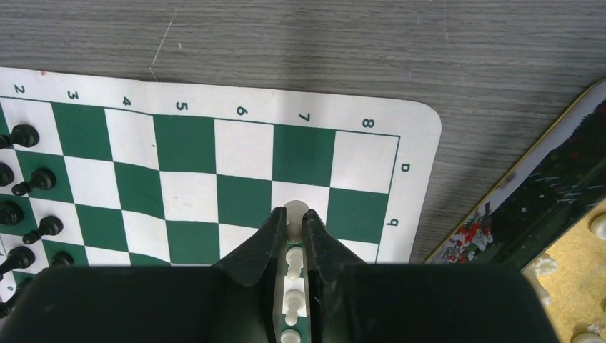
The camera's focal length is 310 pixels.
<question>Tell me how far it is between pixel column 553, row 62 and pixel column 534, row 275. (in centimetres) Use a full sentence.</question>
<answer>The distance separating pixel column 553, row 62 and pixel column 534, row 275 is roughly 12.2 cm.</answer>
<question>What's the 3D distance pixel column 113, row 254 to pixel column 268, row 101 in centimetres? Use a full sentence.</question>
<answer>The distance of pixel column 113, row 254 from pixel column 268, row 101 is about 17.5 cm.</answer>
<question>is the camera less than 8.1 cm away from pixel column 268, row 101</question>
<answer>no</answer>
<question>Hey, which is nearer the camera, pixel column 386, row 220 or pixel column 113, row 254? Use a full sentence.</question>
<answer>The nearer to the camera, of pixel column 386, row 220 and pixel column 113, row 254, is pixel column 386, row 220.</answer>
